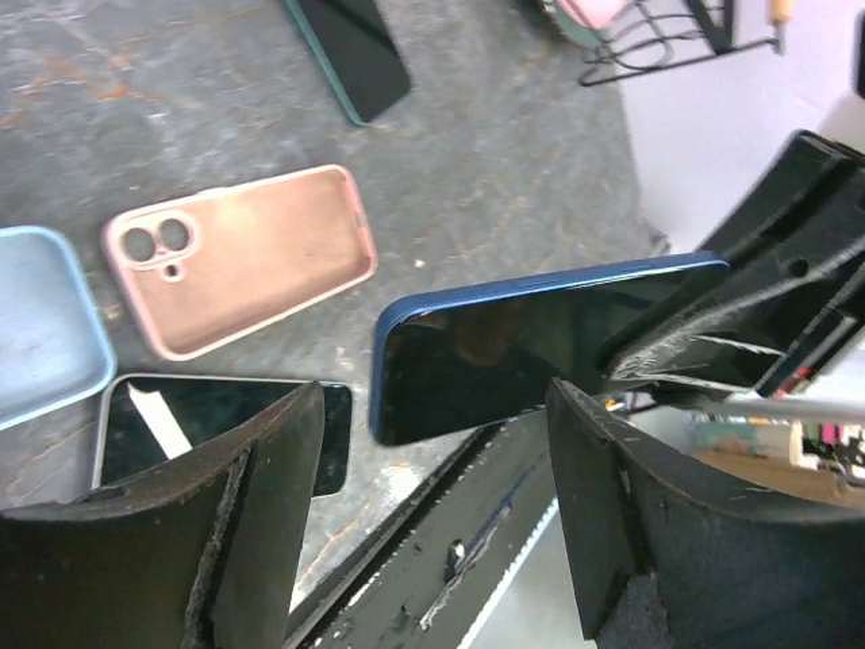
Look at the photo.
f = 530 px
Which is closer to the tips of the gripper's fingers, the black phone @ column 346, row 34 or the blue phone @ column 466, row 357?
The blue phone
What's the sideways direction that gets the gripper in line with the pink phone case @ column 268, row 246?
Left
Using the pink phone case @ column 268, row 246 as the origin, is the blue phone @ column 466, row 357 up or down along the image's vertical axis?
Down
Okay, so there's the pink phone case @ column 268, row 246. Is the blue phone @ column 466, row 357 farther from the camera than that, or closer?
Closer
